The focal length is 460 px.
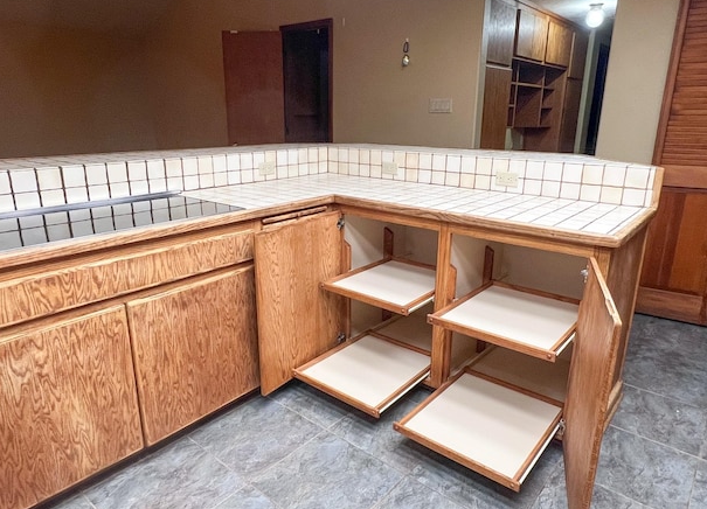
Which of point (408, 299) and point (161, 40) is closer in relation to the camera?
point (408, 299)

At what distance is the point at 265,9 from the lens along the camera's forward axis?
426cm

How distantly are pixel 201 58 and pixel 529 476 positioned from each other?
492cm

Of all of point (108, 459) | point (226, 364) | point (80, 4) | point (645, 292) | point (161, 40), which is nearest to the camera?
point (108, 459)

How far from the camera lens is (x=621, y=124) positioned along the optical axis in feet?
8.71

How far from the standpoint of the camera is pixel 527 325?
154 centimetres

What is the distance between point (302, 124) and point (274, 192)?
2.89 metres

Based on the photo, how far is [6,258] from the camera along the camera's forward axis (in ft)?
3.59

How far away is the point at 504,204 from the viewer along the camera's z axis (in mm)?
1739

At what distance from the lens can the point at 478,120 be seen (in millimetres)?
3416

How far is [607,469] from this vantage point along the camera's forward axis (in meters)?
1.53

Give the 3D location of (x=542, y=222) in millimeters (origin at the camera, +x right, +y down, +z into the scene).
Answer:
(602, -102, 1477)

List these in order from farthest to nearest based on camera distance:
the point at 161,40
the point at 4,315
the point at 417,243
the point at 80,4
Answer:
the point at 161,40
the point at 80,4
the point at 417,243
the point at 4,315

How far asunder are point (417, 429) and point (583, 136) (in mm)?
5577

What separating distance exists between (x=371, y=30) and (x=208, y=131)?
2271mm

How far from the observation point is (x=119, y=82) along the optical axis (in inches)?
210

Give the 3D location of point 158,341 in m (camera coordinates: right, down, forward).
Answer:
(-0.61, 0.27, 1.47)

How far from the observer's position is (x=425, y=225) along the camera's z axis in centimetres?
169

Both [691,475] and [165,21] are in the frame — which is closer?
[691,475]

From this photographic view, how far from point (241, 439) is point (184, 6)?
479 centimetres

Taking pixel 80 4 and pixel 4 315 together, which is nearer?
pixel 4 315

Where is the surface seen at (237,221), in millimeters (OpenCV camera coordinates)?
(-401, -115, 1612)

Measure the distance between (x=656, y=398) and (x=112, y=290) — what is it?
6.82ft
